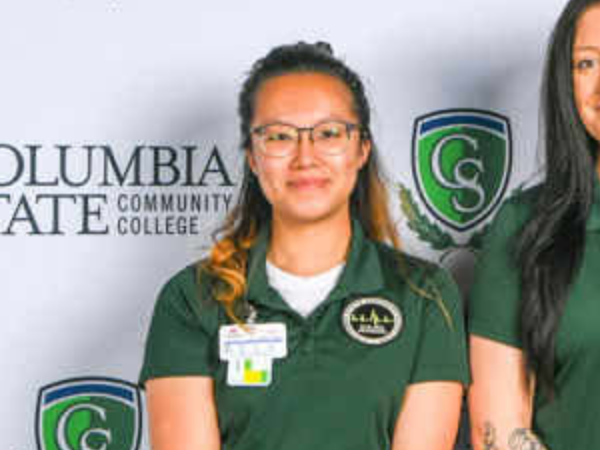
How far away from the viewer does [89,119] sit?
7.51 ft

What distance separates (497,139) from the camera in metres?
2.26

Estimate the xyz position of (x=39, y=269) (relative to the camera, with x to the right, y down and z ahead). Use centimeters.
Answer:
(-47, 8, 229)

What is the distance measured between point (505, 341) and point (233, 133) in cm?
75

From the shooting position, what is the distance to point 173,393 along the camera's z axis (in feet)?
5.60

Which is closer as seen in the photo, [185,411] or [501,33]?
[185,411]

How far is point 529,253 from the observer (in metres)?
1.77

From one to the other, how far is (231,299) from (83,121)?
69cm

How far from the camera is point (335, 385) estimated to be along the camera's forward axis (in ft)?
5.45

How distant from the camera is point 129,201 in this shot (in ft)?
7.53

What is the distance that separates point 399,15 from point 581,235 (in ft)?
2.27

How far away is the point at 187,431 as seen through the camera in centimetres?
169

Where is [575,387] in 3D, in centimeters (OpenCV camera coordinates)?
(39, 23, 171)

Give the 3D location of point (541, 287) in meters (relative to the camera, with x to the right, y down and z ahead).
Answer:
(0.34, 0.09, 1.73)

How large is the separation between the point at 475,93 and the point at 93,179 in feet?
2.33

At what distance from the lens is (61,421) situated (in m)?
2.28

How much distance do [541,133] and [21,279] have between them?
97 centimetres

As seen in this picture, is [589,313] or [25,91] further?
[25,91]

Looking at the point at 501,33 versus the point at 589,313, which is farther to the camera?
the point at 501,33

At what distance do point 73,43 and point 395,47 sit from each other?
578mm

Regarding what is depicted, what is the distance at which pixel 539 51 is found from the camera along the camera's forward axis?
7.40 ft
